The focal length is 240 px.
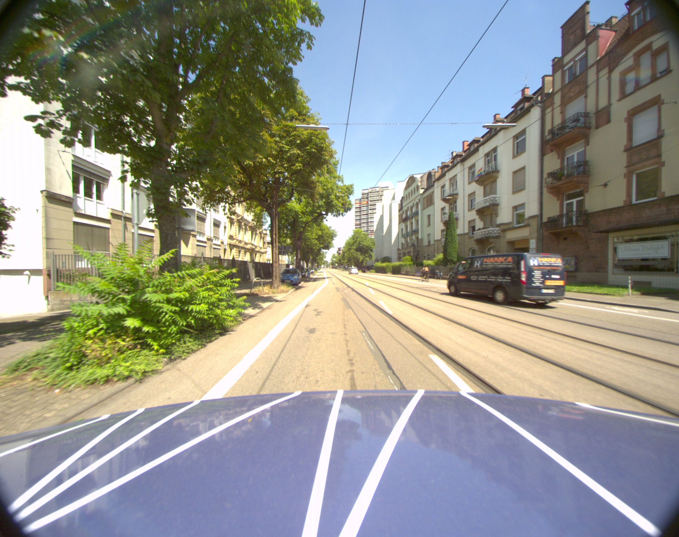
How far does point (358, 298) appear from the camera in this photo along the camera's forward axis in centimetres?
1028

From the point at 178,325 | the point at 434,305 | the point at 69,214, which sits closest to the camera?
the point at 178,325

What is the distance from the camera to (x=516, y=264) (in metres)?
8.30

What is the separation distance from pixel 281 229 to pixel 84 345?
25557 mm

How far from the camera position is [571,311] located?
7569 mm

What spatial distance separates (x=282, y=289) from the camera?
590 inches

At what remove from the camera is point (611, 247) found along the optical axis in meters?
15.7

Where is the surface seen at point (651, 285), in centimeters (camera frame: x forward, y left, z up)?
(1164, -1518, -70)

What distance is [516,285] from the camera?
8218 mm

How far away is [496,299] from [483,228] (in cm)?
1980

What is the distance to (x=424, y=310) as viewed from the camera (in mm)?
7551

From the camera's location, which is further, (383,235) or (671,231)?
(383,235)

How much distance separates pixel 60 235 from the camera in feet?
38.4

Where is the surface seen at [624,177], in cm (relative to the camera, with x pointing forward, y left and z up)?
(1500, -1786, 585)

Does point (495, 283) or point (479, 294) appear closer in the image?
point (495, 283)

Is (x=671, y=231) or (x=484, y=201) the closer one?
(x=671, y=231)

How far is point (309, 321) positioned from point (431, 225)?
39.8 meters

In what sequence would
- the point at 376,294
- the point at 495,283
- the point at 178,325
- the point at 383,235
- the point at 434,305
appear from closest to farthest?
the point at 178,325
the point at 434,305
the point at 495,283
the point at 376,294
the point at 383,235

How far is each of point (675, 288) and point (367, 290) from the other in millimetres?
14622

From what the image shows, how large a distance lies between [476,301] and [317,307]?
624 cm

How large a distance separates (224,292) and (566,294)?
32.1 ft

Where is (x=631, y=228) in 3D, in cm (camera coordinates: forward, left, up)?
(1465, -1790, 262)

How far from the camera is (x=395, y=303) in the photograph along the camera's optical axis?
892 centimetres
